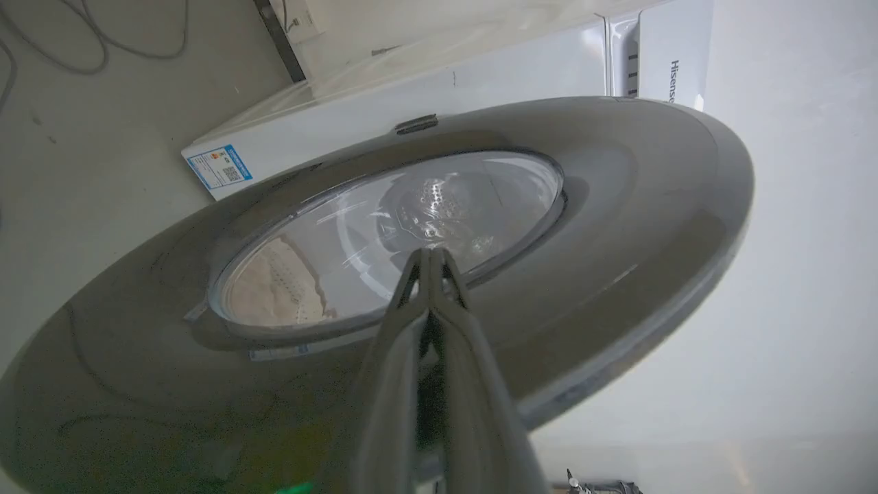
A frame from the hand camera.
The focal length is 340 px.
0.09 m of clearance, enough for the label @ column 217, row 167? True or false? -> true
